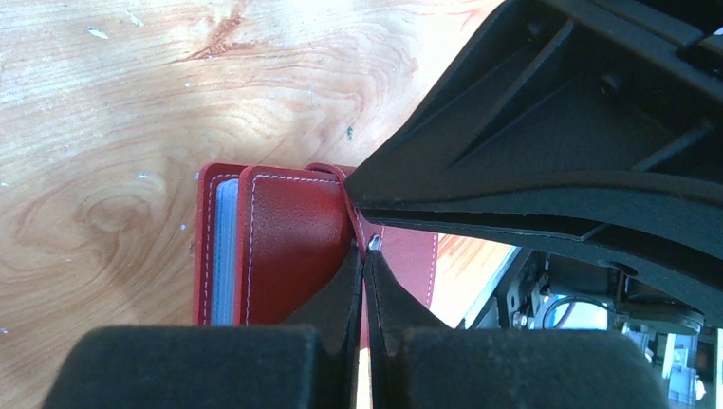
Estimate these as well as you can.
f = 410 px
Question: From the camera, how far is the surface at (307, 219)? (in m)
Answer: 0.129 m

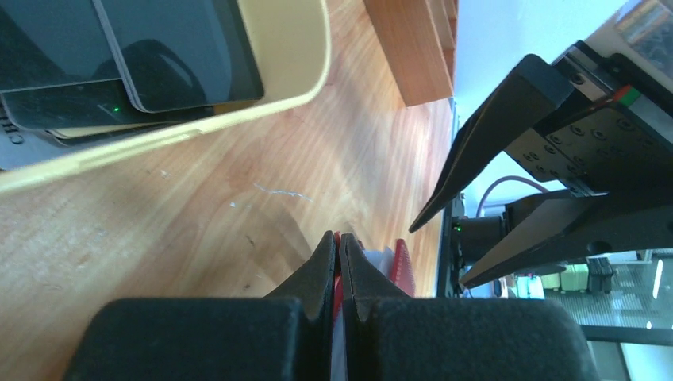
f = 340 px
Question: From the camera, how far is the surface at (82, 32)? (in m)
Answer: 0.080 m

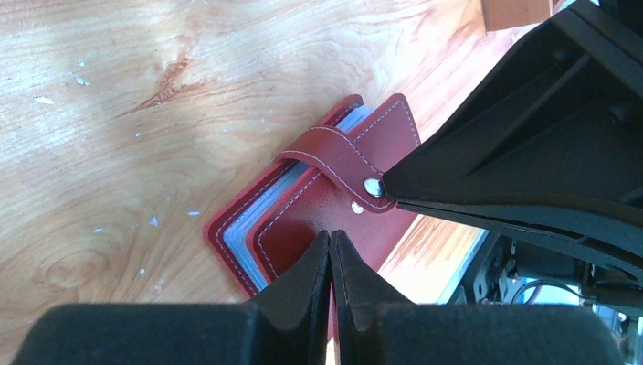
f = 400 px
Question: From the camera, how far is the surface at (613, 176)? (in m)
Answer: 0.095 m

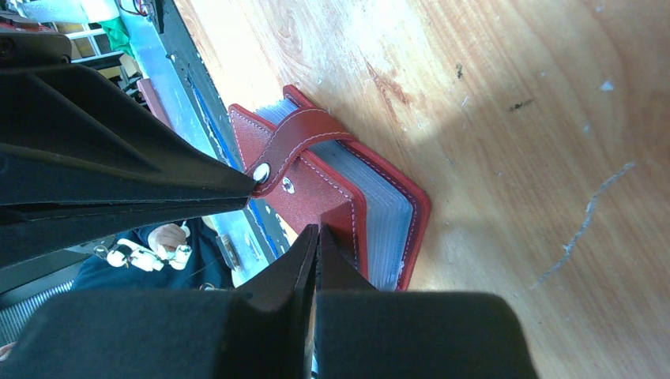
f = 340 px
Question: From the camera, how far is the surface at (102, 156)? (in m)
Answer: 0.109 m

